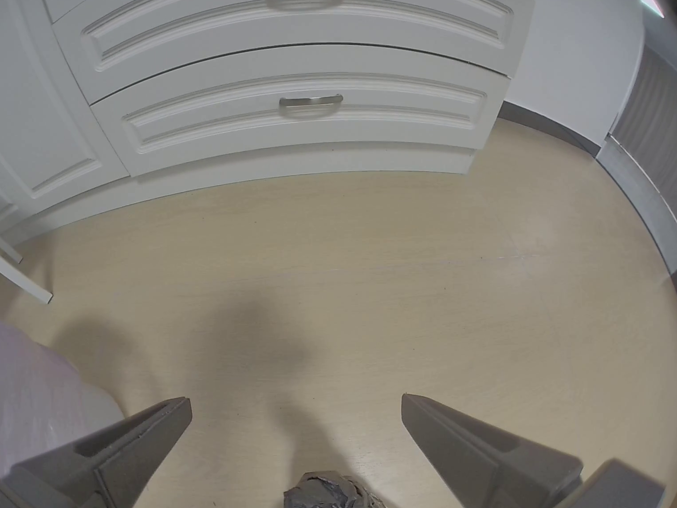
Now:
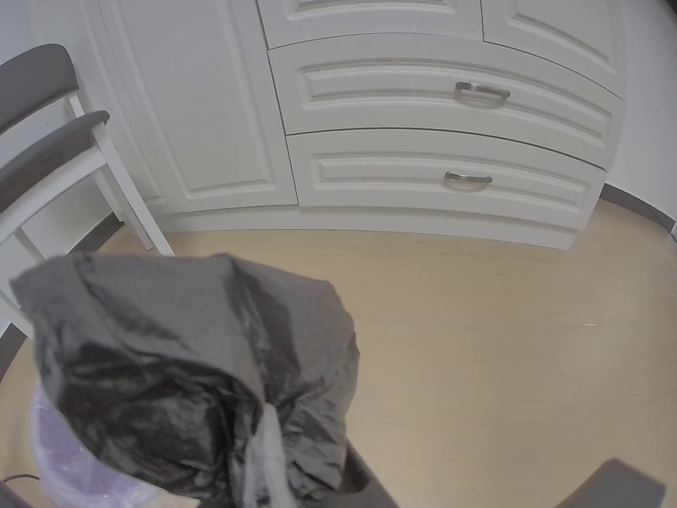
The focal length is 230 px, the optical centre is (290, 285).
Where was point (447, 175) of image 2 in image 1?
[282, 102]
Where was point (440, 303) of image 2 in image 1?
[286, 260]
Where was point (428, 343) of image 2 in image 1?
[267, 314]
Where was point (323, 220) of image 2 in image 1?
[165, 185]
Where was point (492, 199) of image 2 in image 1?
[351, 123]
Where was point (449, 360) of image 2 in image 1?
[292, 332]
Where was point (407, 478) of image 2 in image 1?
[249, 475]
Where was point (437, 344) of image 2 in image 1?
[277, 314]
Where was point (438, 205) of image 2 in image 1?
[284, 140]
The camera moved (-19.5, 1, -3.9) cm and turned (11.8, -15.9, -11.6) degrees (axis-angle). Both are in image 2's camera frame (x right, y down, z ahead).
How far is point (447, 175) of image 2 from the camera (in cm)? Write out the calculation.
In image 1: (282, 102)
Lens distortion: too large to triangulate
Estimated depth ≈ 40.6 cm
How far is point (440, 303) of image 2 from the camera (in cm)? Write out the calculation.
In image 1: (286, 260)
Lens distortion: too large to triangulate
Estimated depth ≈ 40.1 cm
